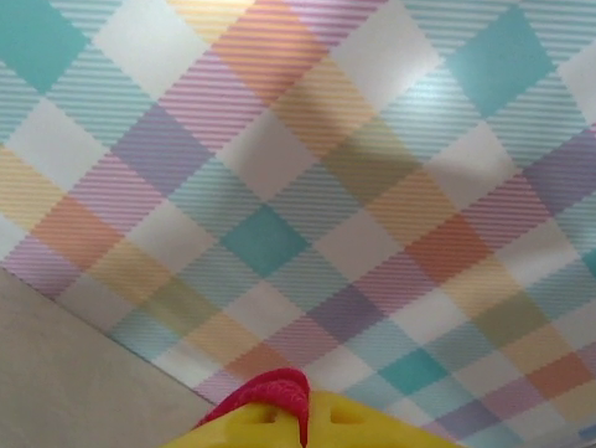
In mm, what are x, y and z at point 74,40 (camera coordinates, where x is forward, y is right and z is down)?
(507, -232, -191)

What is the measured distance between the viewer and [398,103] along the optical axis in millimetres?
542

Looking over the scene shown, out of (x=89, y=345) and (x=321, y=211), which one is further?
(x=89, y=345)

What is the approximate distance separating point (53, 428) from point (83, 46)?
0.450 m

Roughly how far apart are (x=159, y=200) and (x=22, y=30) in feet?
0.754

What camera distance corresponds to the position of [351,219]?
62.6 cm

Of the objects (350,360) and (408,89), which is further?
(350,360)

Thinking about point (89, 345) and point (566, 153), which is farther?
point (89, 345)

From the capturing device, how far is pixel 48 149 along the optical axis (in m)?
0.572

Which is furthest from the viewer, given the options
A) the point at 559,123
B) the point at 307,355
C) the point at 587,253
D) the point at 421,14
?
the point at 307,355

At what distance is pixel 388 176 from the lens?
59.3 centimetres

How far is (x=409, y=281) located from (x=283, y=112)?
300mm

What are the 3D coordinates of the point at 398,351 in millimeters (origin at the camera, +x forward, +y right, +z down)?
(763, 159, 202)

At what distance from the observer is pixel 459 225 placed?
632 millimetres

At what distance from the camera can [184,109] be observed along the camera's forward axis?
0.547 metres

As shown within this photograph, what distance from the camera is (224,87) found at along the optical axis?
1.751ft

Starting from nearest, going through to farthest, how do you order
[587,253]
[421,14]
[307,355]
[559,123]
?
[421,14]
[559,123]
[587,253]
[307,355]

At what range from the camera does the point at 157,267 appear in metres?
0.669

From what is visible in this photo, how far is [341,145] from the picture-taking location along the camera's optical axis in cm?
57.1

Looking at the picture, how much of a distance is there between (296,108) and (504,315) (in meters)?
0.444

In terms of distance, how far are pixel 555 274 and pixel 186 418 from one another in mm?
593

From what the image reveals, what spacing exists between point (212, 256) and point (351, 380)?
32.7 centimetres

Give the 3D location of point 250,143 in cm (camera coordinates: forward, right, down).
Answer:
(57.0, -5.5, -9.4)
